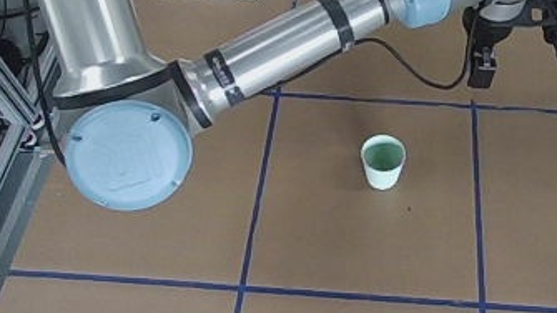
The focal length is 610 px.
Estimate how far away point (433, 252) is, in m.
1.06
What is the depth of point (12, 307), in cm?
100.4
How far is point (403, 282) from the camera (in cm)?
103.0
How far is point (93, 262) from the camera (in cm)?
104.9
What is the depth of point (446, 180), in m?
1.14
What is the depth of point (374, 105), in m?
1.24
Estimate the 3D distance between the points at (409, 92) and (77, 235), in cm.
67.7
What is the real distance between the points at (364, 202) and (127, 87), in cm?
59.9
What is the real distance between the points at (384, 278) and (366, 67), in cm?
46.0
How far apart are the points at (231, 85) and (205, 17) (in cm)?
65.0
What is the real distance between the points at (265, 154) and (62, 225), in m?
0.38
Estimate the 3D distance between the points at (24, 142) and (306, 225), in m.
1.45
